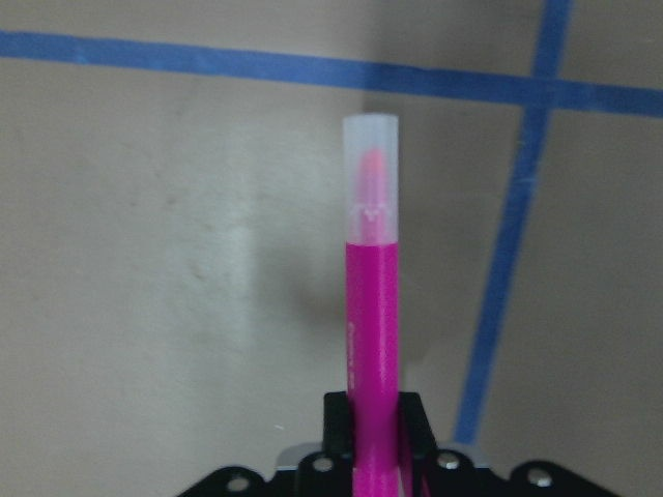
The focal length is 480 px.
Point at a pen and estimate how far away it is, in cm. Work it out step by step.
Pixel: (369, 134)
Edge pixels: (346, 305), (397, 305)
Apparent size = 397 - 346 = 51 px
Actual size: about 1.5 cm
Distance = focal length * actual size / apparent size = 480 * 1.5 / 51 = 14.1 cm
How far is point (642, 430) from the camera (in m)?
0.212
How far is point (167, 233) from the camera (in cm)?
19.8
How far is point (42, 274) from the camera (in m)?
0.204
